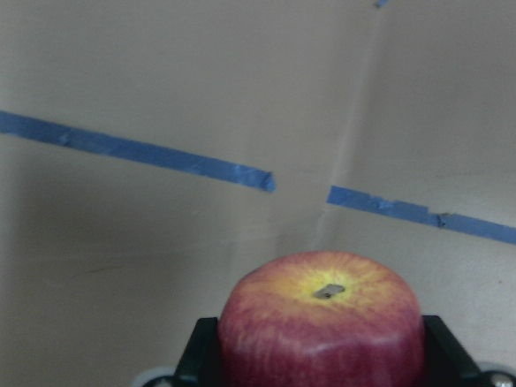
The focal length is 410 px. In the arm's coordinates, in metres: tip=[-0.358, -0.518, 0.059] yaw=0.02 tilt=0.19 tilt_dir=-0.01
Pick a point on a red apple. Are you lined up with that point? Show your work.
Red apple: pixel (319, 322)
Spot straight below the gripper: (286, 277)
Gap right in the image ≈ -0.009 m (measured parallel to the ground, though from here the point appears right of the landing spot)
Gap up in the image ≈ 0.022 m (measured parallel to the ground, though from here the point appears below the landing spot)
Image right, in the arm's axes = (cos(yaw), sin(yaw)) = (cos(0.02), sin(0.02)) = (1.000, 0.020)
Image up, in the arm's axes = (-sin(yaw), cos(yaw)) = (-0.020, 1.000)
Move = gap right × image right + gap up × image up = -0.009 × (1.000, 0.020) + 0.022 × (-0.020, 1.000) = (-0.009, 0.022) m
New position = tip + move = (-0.358, -0.518) + (-0.009, 0.022) = (-0.367, -0.496) m
Length of the move = √((-0.009)² + 0.022²) = 0.024 m
Lined up (within 0.02 m)? 0.024 ≥ 0.02, so no
